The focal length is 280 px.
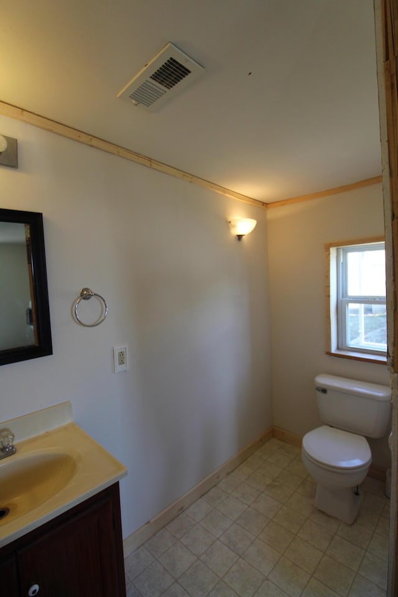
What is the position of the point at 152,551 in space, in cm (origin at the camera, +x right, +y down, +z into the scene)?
(-27, 148, 163)

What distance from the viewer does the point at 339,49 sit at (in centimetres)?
93

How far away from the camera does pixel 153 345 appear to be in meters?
1.72

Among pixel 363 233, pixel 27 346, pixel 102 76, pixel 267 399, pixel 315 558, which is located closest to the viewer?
pixel 102 76

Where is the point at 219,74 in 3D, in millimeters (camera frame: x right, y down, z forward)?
(74, -821, 1025)

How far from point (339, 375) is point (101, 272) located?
6.80 ft

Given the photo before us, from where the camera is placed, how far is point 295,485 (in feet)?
7.01

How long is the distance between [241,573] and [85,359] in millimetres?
1427

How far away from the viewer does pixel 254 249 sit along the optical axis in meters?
2.57

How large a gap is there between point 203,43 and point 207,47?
21mm

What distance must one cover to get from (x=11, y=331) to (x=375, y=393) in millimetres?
2282

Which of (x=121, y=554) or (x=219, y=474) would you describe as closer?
(x=121, y=554)

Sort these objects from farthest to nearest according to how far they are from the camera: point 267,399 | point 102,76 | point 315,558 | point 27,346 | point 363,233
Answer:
1. point 267,399
2. point 363,233
3. point 315,558
4. point 27,346
5. point 102,76

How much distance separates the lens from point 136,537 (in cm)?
165

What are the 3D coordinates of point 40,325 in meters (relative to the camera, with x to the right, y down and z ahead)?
(-0.71, 0.12, 1.26)

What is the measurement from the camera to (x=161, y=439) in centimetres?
179

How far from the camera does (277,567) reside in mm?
1534

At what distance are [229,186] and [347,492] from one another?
228 centimetres

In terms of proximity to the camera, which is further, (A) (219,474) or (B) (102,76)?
(A) (219,474)

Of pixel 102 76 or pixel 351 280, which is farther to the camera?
pixel 351 280

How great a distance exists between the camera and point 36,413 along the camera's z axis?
4.11 feet

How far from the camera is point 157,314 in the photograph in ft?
5.71

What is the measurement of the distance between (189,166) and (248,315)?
1334 millimetres
